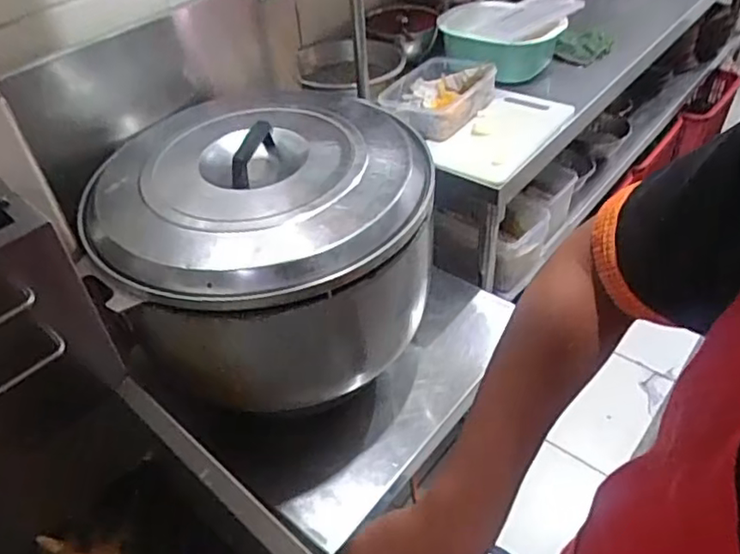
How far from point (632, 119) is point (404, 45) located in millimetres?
828

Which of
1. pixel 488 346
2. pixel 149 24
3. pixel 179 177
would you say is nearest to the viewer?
pixel 179 177

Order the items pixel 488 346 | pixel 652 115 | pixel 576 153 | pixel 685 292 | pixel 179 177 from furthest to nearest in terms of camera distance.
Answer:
pixel 652 115
pixel 576 153
pixel 488 346
pixel 179 177
pixel 685 292

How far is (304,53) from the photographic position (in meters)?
1.474

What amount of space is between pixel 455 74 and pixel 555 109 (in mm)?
227

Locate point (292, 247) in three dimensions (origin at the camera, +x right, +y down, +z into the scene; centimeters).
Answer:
(-9.7, -3.7, 77.4)

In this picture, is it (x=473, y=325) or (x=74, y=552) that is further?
(x=473, y=325)

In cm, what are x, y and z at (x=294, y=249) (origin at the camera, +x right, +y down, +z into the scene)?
(-9.5, -3.4, 77.2)

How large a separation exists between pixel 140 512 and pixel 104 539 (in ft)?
0.173

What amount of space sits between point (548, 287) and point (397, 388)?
662 millimetres

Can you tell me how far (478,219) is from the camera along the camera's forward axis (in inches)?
53.41

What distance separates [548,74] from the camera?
143.6cm

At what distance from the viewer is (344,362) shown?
0.956 metres

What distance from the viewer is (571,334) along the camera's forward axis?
50.3 cm

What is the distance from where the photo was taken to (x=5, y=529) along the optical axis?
781 mm

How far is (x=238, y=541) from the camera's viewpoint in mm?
817

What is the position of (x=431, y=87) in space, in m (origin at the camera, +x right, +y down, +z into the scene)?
(0.137, -0.422, 1.377)

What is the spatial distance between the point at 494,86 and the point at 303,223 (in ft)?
2.377

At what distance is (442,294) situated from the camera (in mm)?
1271

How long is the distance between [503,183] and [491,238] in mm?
140

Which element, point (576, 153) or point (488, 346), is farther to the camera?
point (576, 153)

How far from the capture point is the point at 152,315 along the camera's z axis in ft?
2.609
